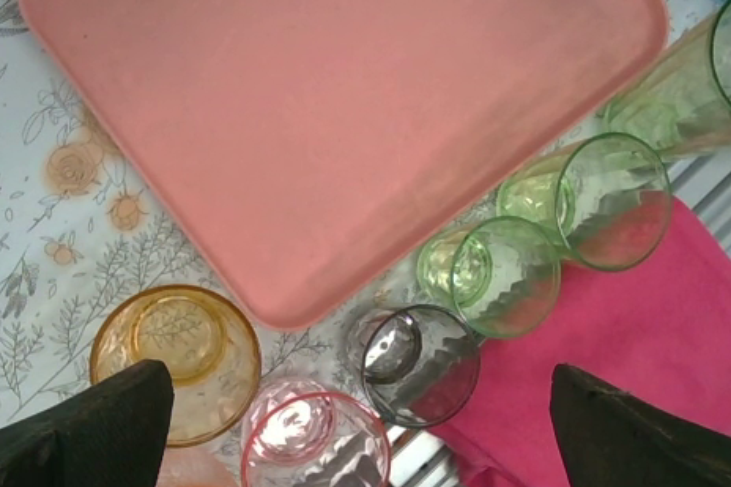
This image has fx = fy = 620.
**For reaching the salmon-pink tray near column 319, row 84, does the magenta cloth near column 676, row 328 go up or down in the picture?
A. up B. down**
A

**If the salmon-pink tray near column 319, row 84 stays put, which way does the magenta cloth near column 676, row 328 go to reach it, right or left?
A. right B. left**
B

